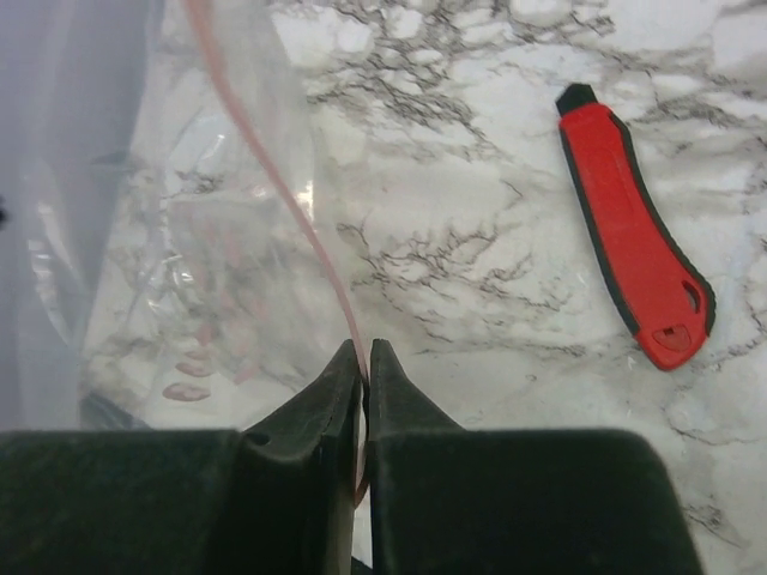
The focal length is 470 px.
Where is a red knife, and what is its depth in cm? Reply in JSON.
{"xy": [635, 276], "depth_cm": 22.4}
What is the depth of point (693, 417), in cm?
22.5
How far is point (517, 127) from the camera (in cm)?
28.1
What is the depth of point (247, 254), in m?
0.373
